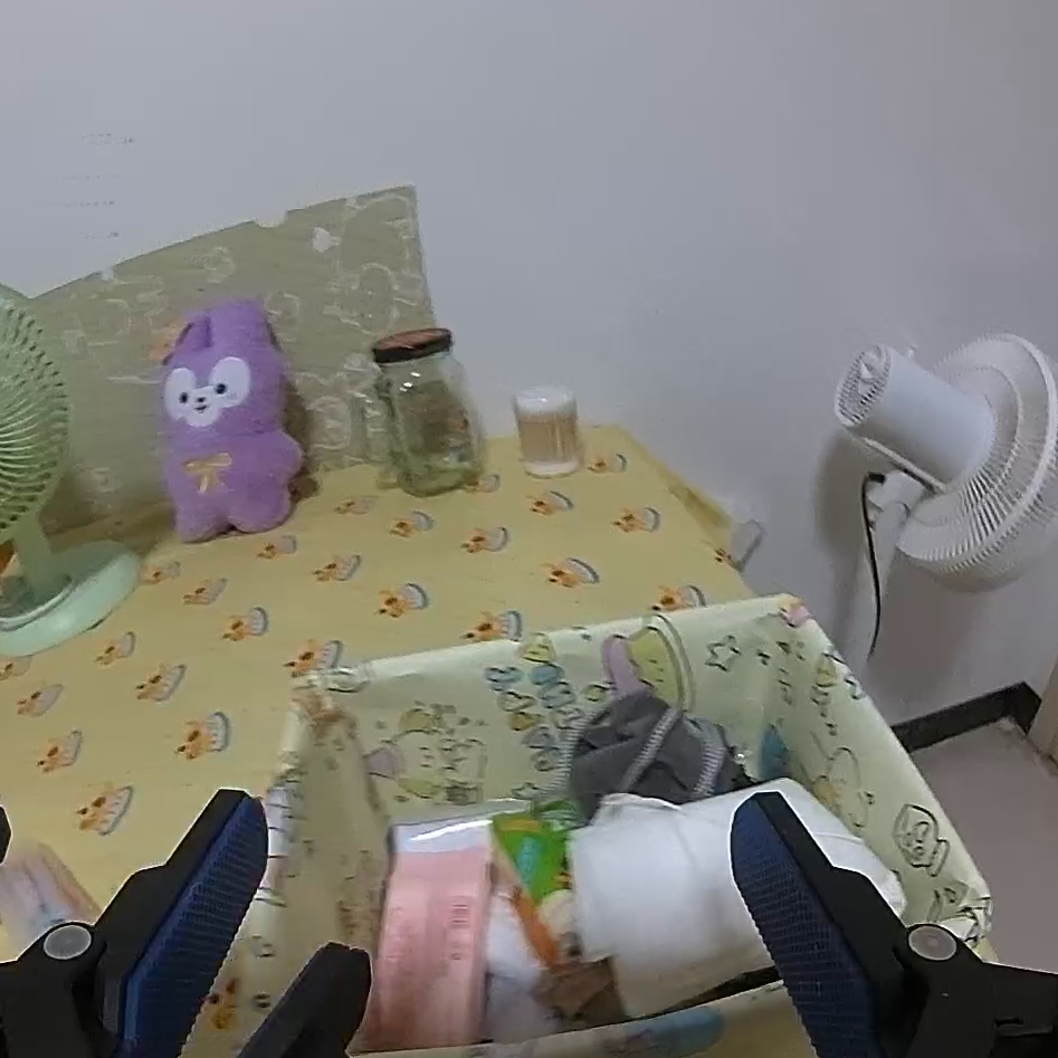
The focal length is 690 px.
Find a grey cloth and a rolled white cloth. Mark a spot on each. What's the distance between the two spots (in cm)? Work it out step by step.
Grey cloth: at (648, 746), depth: about 22.4 cm
Rolled white cloth: at (672, 903), depth: about 17.5 cm
Offset in the image plane: about 3.6 cm
Depth offset = 22.4 - 17.5 = 4.9 cm
Distance = sqrt(offset in the image plane^2 + depth offset^2) = sqrt(3.6^2 + 4.9^2) = 6.1 cm
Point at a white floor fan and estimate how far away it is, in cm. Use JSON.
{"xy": [971, 459], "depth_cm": 55.6}
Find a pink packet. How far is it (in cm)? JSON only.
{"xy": [437, 922], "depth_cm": 23.0}
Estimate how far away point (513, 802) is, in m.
0.284
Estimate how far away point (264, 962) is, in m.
0.156
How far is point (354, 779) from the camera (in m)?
0.260
